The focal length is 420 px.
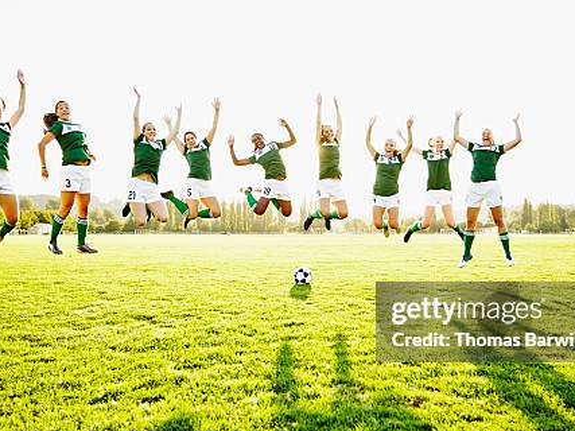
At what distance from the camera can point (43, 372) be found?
7.86 meters

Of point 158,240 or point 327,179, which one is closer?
point 327,179

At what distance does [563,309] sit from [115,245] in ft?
160

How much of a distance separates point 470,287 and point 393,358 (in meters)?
9.87

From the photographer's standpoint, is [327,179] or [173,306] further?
[173,306]

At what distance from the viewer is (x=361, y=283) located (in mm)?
18450

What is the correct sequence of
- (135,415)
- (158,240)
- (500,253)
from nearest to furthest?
(135,415) < (500,253) < (158,240)

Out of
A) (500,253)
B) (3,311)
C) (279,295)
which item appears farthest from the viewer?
(500,253)

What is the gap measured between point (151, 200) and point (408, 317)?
8443 millimetres

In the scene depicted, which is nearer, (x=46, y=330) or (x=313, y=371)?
(x=313, y=371)

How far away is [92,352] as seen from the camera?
8987mm

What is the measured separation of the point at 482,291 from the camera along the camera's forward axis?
16137mm

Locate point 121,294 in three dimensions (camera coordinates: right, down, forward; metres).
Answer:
(-6.27, 3.02, 15.96)

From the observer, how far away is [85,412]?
6.29m

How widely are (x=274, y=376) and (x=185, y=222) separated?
12.1ft

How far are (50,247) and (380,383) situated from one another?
6.63 m

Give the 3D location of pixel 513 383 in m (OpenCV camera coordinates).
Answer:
(4.05, 3.00, 7.21)

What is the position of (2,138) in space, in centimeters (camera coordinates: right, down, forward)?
(-439, -118, 663)

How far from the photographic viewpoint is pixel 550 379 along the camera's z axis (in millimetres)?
7377

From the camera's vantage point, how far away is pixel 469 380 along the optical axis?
24.1 feet

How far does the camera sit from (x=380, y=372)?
25.5 ft

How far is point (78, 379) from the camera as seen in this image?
7544 millimetres

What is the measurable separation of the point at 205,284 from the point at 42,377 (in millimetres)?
10733
